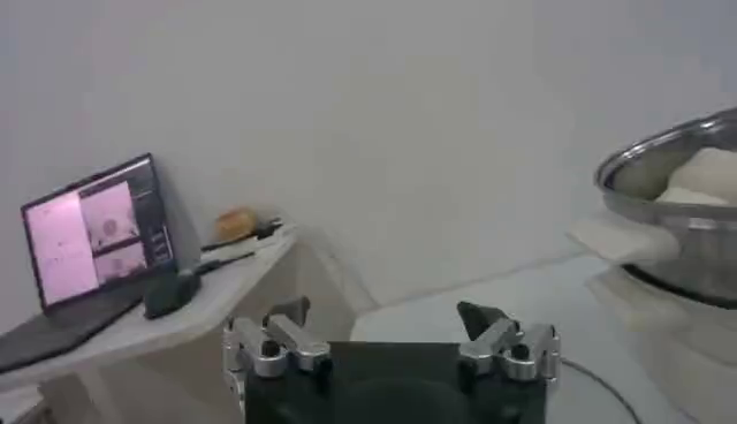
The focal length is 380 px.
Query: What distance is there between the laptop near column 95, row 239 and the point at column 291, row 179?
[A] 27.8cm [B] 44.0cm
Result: B
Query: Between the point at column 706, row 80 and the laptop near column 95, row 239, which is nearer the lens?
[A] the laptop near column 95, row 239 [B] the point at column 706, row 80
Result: B
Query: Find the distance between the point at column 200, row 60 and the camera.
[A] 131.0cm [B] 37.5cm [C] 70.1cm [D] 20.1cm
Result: C
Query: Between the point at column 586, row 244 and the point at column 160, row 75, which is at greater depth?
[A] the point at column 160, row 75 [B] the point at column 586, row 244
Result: A
